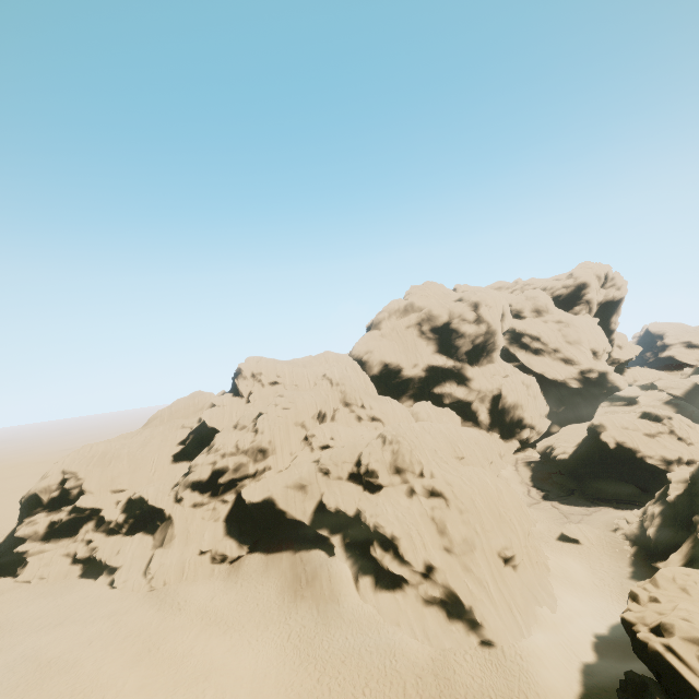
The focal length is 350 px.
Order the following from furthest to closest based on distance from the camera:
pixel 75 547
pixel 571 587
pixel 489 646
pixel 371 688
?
pixel 75 547
pixel 571 587
pixel 489 646
pixel 371 688

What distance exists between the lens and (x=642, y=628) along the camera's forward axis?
15.0 meters

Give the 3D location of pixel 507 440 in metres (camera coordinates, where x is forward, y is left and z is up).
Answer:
(78.62, -35.50, -20.52)

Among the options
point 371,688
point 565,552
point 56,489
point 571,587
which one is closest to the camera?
point 371,688

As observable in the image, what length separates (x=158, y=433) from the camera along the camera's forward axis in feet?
214

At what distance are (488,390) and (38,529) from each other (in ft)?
275

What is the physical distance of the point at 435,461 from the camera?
4025cm

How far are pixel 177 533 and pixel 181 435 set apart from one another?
72.0 ft

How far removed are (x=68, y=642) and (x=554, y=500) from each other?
60.1 metres

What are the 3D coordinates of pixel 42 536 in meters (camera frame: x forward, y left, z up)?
(51.94, 45.69, -27.84)

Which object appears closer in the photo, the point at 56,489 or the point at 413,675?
the point at 413,675

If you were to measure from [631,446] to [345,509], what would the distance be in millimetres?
43008

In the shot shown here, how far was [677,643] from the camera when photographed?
1327 cm

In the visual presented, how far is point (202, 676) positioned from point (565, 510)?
4858 cm

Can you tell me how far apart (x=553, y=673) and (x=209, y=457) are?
44.4 meters

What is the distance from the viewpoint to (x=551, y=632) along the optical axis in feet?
88.6

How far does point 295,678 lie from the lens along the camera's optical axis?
2497cm

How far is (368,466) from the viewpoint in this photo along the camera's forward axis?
42.6 metres

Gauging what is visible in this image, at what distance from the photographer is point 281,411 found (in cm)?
5444

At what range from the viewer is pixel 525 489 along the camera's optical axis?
2346 inches

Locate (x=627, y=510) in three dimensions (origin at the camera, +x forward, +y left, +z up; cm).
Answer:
(4772, -3795, -2200)

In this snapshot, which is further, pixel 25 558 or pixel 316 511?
pixel 25 558

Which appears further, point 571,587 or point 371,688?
point 571,587
